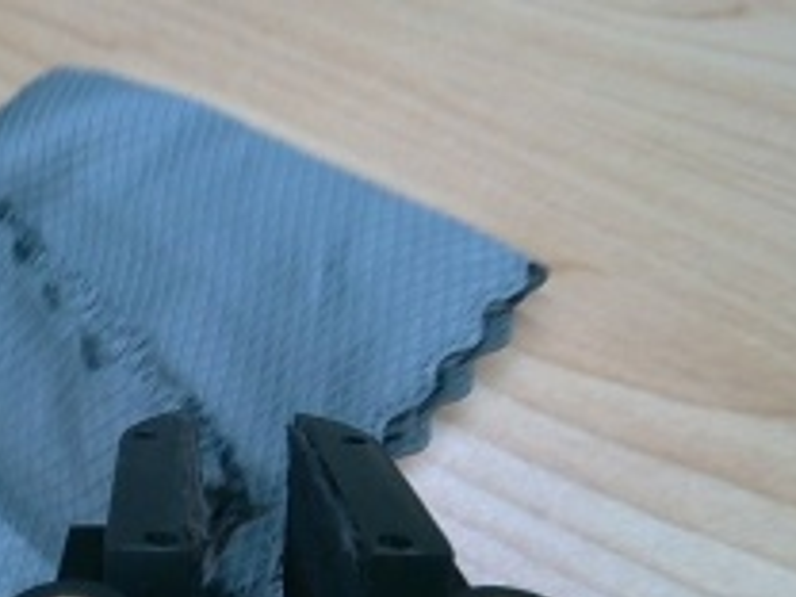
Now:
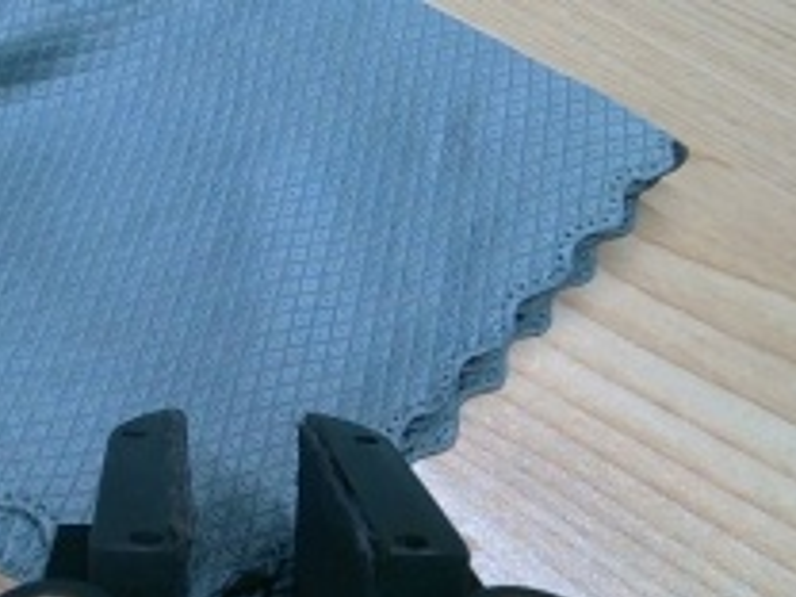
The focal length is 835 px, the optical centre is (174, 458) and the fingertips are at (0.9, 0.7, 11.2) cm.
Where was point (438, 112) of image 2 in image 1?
[317, 252]
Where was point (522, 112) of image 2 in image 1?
[390, 246]
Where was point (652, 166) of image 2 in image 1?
[509, 286]
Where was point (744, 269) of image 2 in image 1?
[614, 371]
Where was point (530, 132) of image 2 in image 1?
[397, 263]
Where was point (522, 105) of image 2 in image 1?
[390, 239]
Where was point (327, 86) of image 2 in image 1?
[221, 235]
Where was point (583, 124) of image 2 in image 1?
[444, 254]
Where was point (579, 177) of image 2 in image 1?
[441, 302]
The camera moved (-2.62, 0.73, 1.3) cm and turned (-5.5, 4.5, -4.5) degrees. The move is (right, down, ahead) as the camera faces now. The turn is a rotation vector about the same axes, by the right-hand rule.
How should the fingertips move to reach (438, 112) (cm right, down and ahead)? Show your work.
Match in image 1: (317, 252)
Lens distortion: small
Corrected for the turn = (317, 252) rotated by (5.5, -4.5, 4.5) degrees = (272, 177)
Shift in x = 272 - 438 = -166 px
Pixels from centre = 272 - 174 = 98 px
Depth = (focal length * move right - pixels from centre * move ahead) / shift = (835 * (-2.62) - 98 * 1.3) / (-166) = (-2187.7 - 127.4) / (-166) = -2315.1 / (-166) = 13.9 cm
Right of the camera = (x - centre x) * depth / focal length = (438 - 174) * 13.9 / 835 = 4.4 cm
Down from the camera = (y - centre y) * depth / focal length = (112 - 458) * 13.9 / 835 = -5.8 cm
Offset = (right, down, depth) - fingertips = (4.4, -5.8, 13.9) - (0.9, 0.7, 11.2) = (3.5, -6.5, 2.7) cm
Between the fingers? no
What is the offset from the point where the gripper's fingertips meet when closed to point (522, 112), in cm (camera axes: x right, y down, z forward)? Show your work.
Match in image 1: (390, 246)
Lens distortion: small
Corrected for the turn = (390, 246) rotated by (5.5, -4.5, 4.5) degrees = (346, 178)
Shift in x = 346 - 522 = -176 px
Pixels from centre = 346 - 174 = 172 px
Depth = (focal length * move right - pixels from centre * move ahead) / shift = (835 * (-2.62) - 172 * 1.3) / (-176) = (-2187.7 - 223.6) / (-176) = -2411.3 / (-176) = 13.7 cm
Right of the camera = (x - centre x) * depth / focal length = (522 - 174) * 13.7 / 835 = 5.7 cm
Down from the camera = (y - centre y) * depth / focal length = (112 - 458) * 13.7 / 835 = -5.7 cm
Offset = (right, down, depth) - fingertips = (5.7, -5.7, 13.7) - (0.9, 0.7, 11.2) = (4.8, -6.4, 2.5) cm
Between the fingers? no
